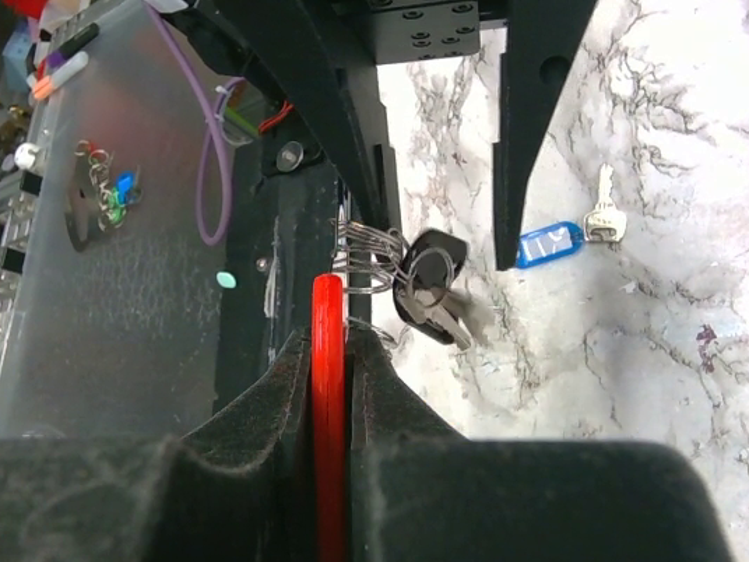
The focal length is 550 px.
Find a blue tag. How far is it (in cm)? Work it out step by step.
Location: (562, 238)
Edges: (542, 228), (553, 259)
Apparent size = sqrt((553 - 542)^2 + (259 - 228)^2) = 33 px
True size ≈ 2.2 cm
Depth = focal length * true size / apparent size = 550 * 2.2 / 33 = 36.7 cm
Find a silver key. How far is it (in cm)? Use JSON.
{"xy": [605, 222], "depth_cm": 33.3}
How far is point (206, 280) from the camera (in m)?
0.52
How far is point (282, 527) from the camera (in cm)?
7.0
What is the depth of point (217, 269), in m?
0.51
